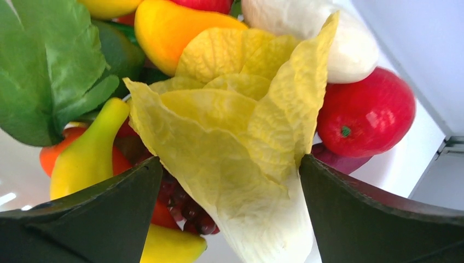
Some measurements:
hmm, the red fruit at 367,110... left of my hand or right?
right
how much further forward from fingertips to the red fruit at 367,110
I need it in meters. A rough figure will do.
0.04 meters
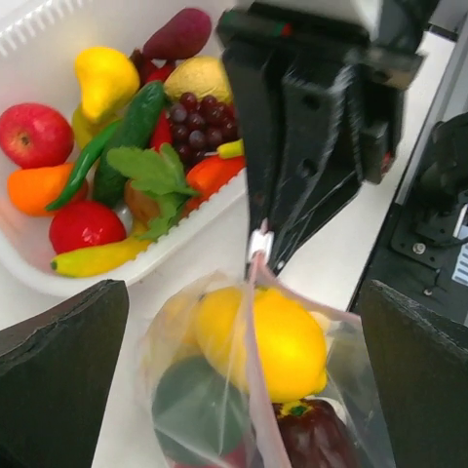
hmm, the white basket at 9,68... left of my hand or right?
left
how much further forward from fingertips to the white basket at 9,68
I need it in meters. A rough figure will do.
0.33 meters
